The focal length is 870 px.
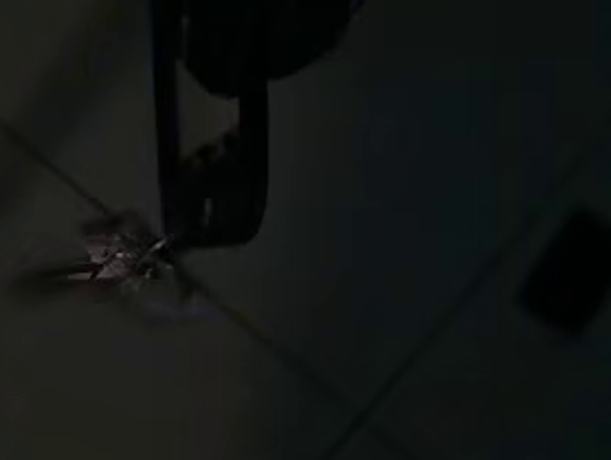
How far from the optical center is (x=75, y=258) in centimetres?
70.8

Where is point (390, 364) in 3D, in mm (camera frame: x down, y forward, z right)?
(116, 782, 70)

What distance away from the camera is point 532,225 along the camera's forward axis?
778 mm

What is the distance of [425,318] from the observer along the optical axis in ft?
2.55

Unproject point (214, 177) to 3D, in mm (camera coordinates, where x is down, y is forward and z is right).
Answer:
(-7, 109, -12)

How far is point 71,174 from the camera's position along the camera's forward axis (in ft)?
2.27

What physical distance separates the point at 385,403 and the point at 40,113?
0.39m

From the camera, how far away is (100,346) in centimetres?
72.8

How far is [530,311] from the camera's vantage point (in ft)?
2.63

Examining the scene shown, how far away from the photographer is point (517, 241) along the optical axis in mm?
779

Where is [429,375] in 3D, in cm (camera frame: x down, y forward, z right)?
(12.7, 79.5, 10.6)

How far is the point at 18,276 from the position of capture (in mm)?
703

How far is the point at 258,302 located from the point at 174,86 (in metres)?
0.65

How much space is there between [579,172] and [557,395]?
20.6cm

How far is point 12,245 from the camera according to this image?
697 mm
